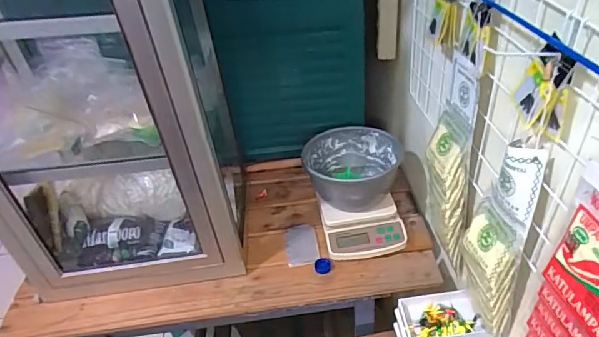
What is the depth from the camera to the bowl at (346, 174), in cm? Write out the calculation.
Edges: (301, 157), (403, 157)
Actual size parallel to the image plane ~ 21.3 cm
Size in the image = 403 - 301 = 102 px
Focal length ~ 440 px
Depth = focal length * actual size / size in the image = 440 * 21.3 / 102 = 91.9 cm
